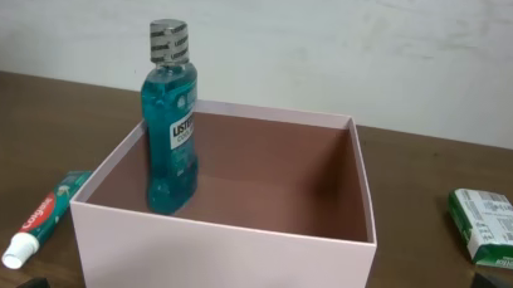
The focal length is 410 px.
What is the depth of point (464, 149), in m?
0.573
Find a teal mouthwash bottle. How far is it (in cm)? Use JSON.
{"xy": [170, 84], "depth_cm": 33.3}
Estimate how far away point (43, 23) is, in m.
0.668
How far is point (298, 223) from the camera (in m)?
0.399
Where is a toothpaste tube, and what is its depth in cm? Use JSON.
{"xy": [35, 232], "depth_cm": 33.8}
